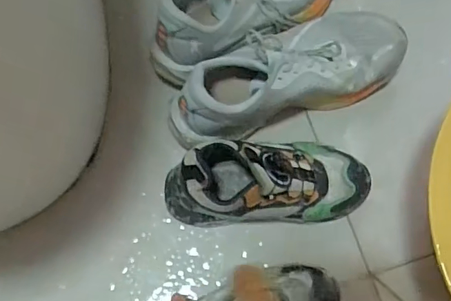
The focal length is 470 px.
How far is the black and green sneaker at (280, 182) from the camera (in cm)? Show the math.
Opposite edges: (165, 182), (371, 182)
Physical size across the view ≈ 22.0 cm
Size in the image = 371 - 165 = 206 px
Distance = focal length · physical size / size in the image = 470 · 22.0 / 206 = 50.2 cm
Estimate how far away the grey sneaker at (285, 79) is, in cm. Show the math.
Opposite edges: (170, 116), (407, 36)
Physical size across the view ≈ 28.8 cm
Size in the image = √((407 - 170)² + (116 - 36)²) = 250 px
Distance = focal length · physical size / size in the image = 470 · 28.8 / 250 = 54.1 cm
